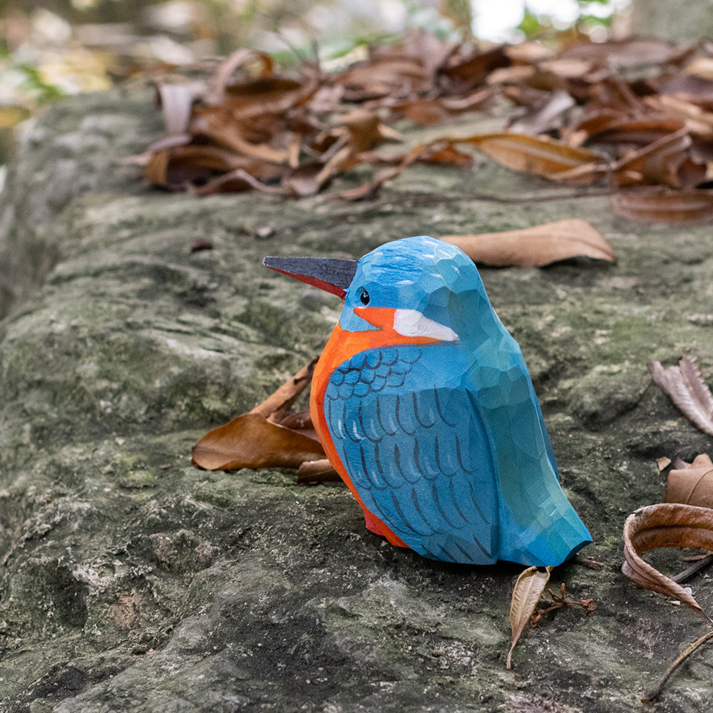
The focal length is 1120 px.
Query: Who's closer to the camera, the carved kingfisher figurine at (434, 410) or the dry brown leaf at (535, 245)?
Result: the carved kingfisher figurine
Query: From where this photo was taken, how far away is the point at (686, 541), in centimetres?
Result: 26.3 cm
Query: What's nearer the camera in this picture, the point at (274, 168) or the point at (567, 389)?
Result: the point at (567, 389)
